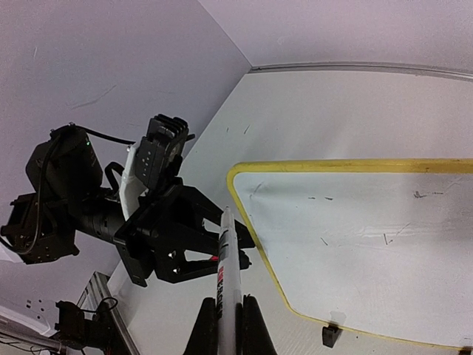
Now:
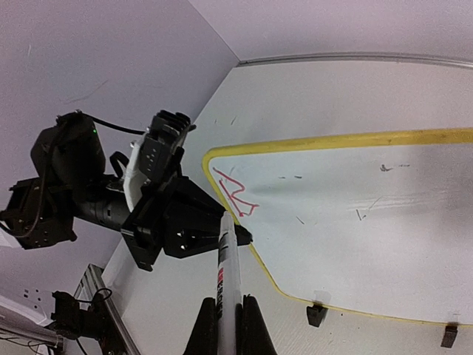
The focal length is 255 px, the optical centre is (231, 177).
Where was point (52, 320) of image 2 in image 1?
[56, 330]
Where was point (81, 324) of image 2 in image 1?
[86, 334]
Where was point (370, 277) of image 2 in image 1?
[389, 300]
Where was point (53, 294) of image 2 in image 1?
[57, 304]
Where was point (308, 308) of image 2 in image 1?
[324, 328]
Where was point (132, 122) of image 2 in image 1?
[140, 128]
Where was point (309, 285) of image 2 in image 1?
[324, 304]
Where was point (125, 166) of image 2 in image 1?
moved
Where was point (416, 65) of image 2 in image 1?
[433, 77]
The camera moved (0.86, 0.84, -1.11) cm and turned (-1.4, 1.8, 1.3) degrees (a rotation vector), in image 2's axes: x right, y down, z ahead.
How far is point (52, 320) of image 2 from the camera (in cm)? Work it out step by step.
Match in image 1: (56, 330)
Lens distortion: too large to triangulate
Depth by eye ≈ 34.5 cm
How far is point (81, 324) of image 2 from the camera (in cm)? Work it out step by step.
Match in image 1: (86, 334)
Lens distortion: too large to triangulate
Depth by eye ≈ 41.0 cm
